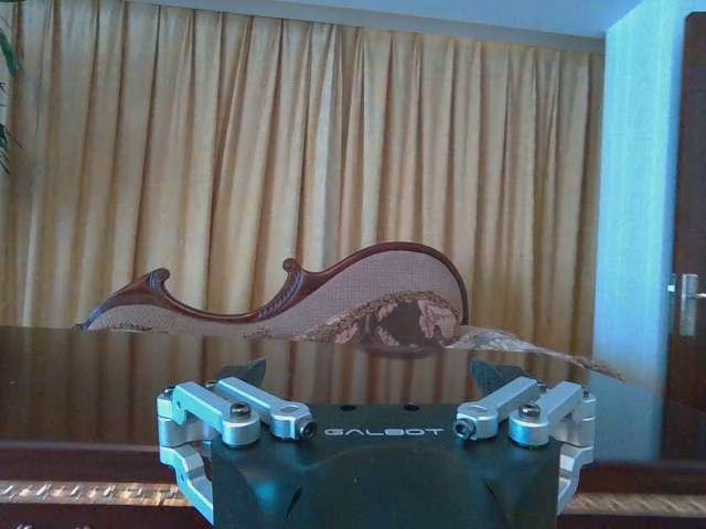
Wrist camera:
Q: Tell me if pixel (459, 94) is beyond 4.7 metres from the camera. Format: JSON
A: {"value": false}
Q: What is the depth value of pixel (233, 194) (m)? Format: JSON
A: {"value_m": 2.42}
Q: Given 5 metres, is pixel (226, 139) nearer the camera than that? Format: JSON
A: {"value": true}
